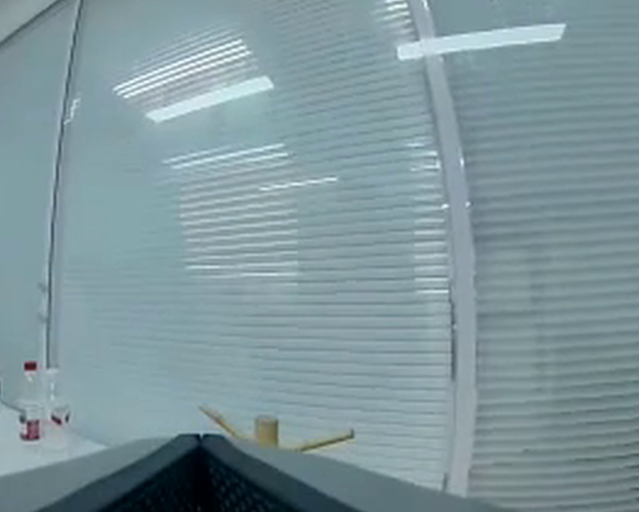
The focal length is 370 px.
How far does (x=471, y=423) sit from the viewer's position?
2.053 ft

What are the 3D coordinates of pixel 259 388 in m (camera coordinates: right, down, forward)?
(-0.117, 0.281, 0.744)

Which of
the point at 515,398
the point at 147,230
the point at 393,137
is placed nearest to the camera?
the point at 515,398

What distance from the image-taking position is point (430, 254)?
69.4cm

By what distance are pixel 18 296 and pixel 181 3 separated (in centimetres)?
106.9

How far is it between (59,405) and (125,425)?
22.7 centimetres

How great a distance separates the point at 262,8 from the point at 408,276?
0.73m

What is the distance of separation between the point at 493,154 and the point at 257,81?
52.9 cm

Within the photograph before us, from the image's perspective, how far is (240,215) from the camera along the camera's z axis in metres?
0.79

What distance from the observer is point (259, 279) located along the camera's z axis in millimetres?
765

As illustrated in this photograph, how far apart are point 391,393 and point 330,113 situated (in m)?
0.57

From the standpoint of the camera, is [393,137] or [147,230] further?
[147,230]

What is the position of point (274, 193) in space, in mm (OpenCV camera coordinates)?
(-93, -133, 774)

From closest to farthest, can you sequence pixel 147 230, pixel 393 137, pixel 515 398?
1. pixel 515 398
2. pixel 393 137
3. pixel 147 230

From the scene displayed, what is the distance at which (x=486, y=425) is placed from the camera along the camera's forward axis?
0.63 metres

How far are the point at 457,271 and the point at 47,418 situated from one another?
86.5cm

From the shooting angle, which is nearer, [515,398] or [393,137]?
[515,398]

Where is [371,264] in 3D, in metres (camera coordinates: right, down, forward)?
(0.100, 0.016, 0.719)

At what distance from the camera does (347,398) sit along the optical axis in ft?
2.32

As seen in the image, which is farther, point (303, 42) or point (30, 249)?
point (30, 249)

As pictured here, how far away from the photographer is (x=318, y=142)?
0.76 metres

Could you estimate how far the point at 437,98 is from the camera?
70.0 cm

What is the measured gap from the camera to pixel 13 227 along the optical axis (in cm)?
97.2
